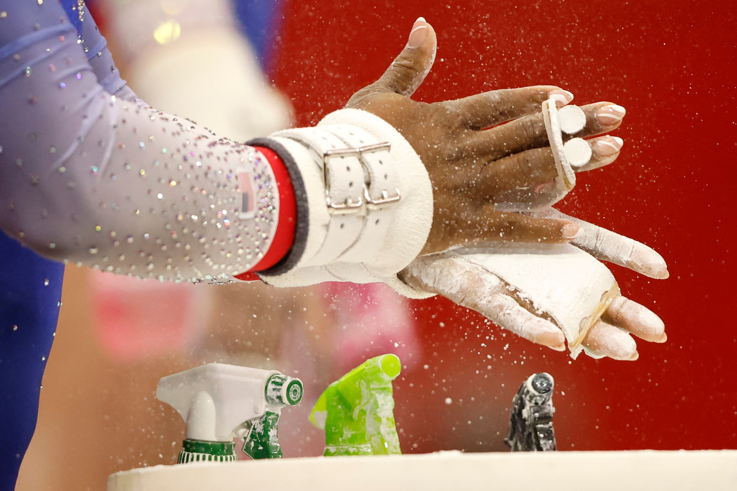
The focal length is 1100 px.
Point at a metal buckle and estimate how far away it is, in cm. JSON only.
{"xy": [366, 194], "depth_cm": 60.3}
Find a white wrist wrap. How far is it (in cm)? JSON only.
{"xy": [358, 202], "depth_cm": 59.8}
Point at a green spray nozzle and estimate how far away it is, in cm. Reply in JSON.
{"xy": [360, 409], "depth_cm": 80.8}
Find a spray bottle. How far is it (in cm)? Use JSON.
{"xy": [228, 409], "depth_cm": 79.7}
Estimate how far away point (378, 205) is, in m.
0.61
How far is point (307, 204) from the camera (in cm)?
58.9
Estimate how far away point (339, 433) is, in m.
0.81
